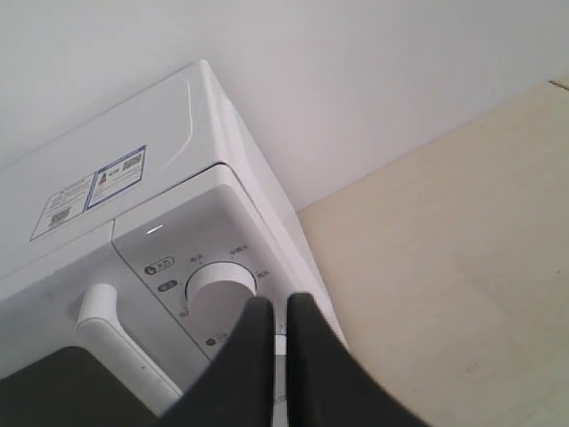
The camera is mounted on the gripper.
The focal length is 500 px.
[INFO] the spot at <291, 177> camera depth: 68 centimetres.
[INFO] the spot at <143, 120> distance from viewpoint: 46 centimetres.
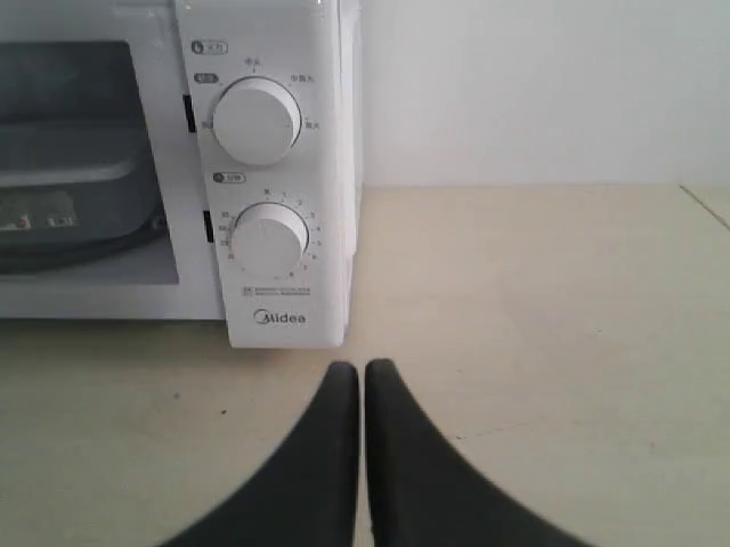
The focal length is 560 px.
[INFO] the dials @ <257, 120> camera depth: 30 centimetres.
[INFO] the spot at <459, 488> distance from viewpoint: 7 centimetres.
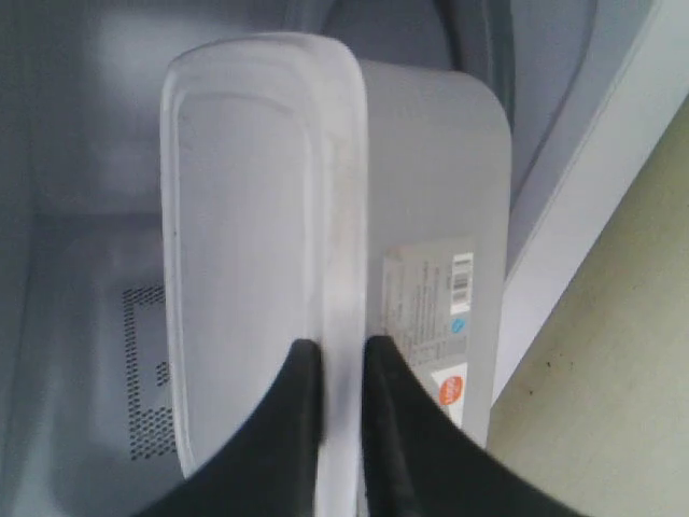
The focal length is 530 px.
[INFO] the spot at <38, 304> camera depth: 35 centimetres.
[INFO] the spot at <633, 115> distance from viewpoint: 16 centimetres.
